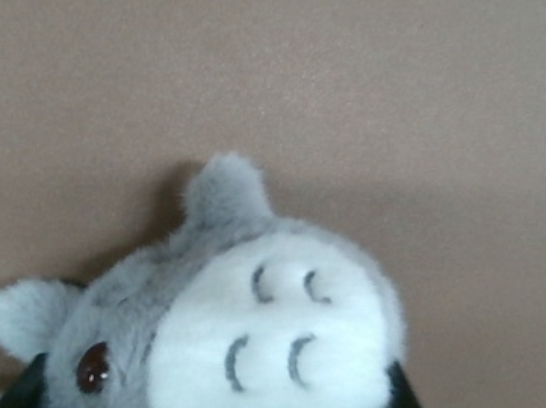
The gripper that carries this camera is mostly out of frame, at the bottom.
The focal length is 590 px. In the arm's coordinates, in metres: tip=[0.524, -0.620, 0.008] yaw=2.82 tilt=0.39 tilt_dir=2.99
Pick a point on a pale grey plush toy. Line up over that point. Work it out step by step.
Pale grey plush toy: at (215, 401)
Spot straight below the gripper: (216, 395)
Gap right in the picture ~ -0.016 m
Gap up in the picture ~ 0.020 m
Picture right, in the arm's axes = (cos(yaw), sin(yaw)) = (cos(2.82), sin(2.82)) = (-0.949, 0.316)
Picture up, in the arm's axes = (-sin(yaw), cos(yaw)) = (-0.316, -0.949)
Move = gap right * picture right + gap up * picture up = -0.016 * (-0.949, 0.316) + 0.020 * (-0.316, -0.949) = (0.009, -0.024) m
Goal = tip + move = (0.524, -0.620) + (0.009, -0.024) = (0.533, -0.644) m
Length of the move = sqrt(0.009**2 + (-0.024)**2) = 0.026 m
Lined up before the move (within 0.02 m)? 0.026 >= 0.02, so no
